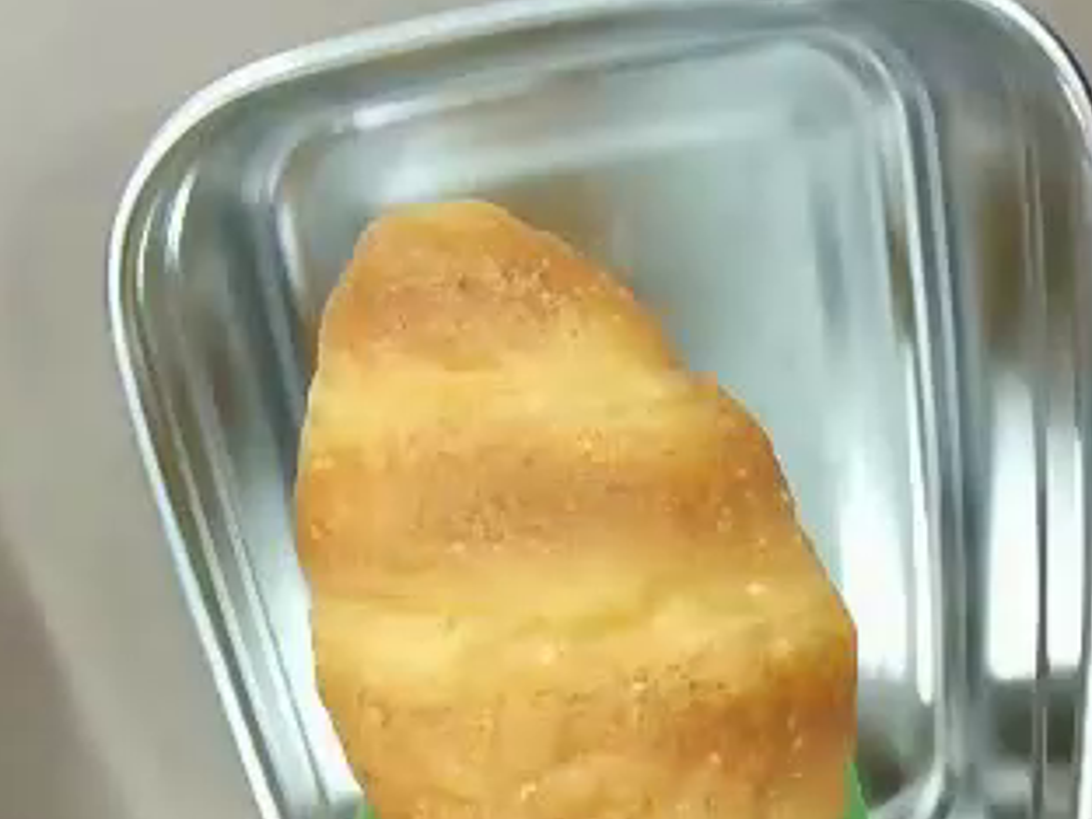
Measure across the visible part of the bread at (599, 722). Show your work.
Physical span ~ 4.7 cm
Opposite edges: (341, 742), (854, 703)
Span in pixels = sqrt((854 - 341)**2 + (742 - 703)**2) = 514 px
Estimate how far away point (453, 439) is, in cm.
10.7
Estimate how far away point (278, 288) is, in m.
0.197
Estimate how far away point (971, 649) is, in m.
0.223
